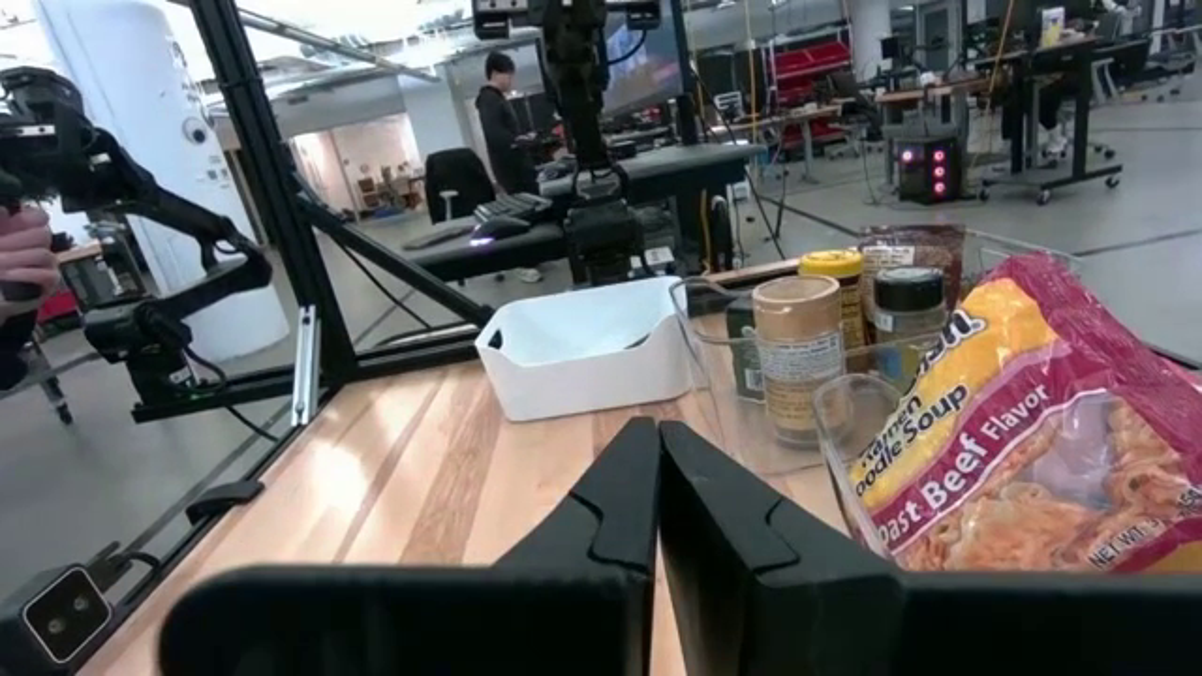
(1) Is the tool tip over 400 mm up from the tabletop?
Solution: No
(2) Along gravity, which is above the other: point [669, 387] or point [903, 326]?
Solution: point [903, 326]
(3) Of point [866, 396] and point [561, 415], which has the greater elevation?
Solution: point [866, 396]
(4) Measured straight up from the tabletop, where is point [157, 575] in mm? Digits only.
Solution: 0
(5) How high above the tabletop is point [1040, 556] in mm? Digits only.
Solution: 127
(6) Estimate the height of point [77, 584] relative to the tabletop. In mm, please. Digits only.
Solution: 45
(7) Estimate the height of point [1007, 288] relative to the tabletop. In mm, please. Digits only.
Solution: 178
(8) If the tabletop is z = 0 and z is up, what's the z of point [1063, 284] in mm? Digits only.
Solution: 179
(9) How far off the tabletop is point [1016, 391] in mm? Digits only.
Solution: 157
